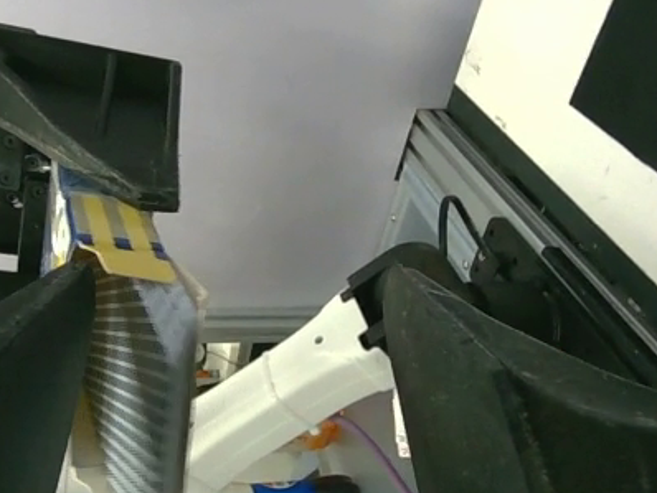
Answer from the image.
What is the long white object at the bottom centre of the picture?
A robot arm

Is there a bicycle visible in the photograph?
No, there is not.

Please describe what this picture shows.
Dark gripper fingers frame a view of a shiny, striped item with yellow and blue bands on the left, with a white robot arm, a plain grey surface and a metal frame beyond.

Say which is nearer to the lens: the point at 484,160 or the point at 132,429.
point at 132,429

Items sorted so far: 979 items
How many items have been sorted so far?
979 items

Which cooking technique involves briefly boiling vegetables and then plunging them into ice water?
Blanching

